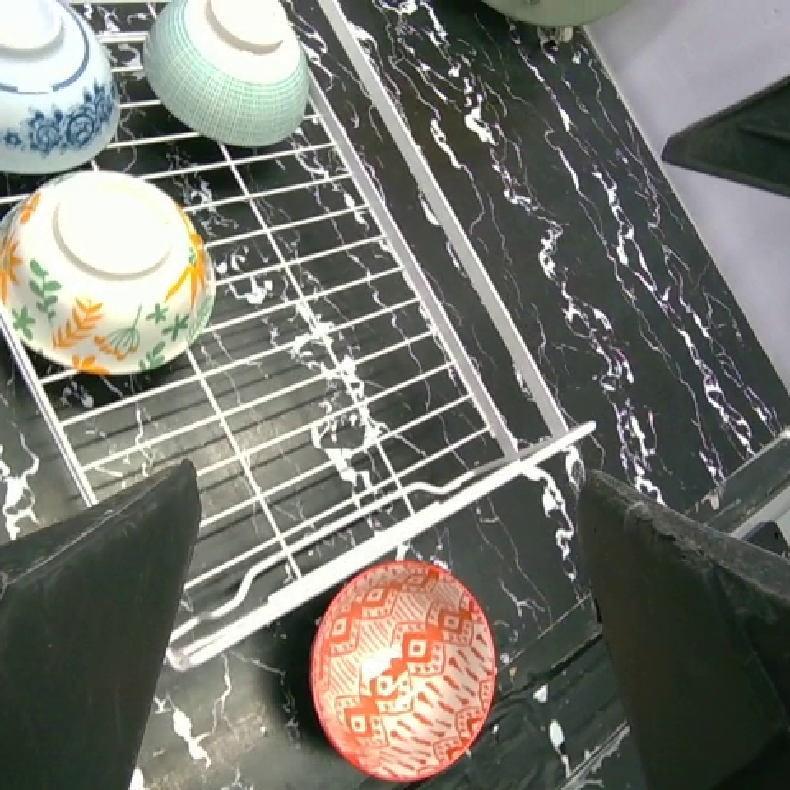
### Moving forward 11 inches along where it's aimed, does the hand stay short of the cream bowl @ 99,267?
No

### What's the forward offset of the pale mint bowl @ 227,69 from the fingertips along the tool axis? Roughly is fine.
13 inches.

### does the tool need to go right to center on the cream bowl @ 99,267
No

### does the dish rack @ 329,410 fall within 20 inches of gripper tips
Yes

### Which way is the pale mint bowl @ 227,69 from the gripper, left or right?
My answer: left.

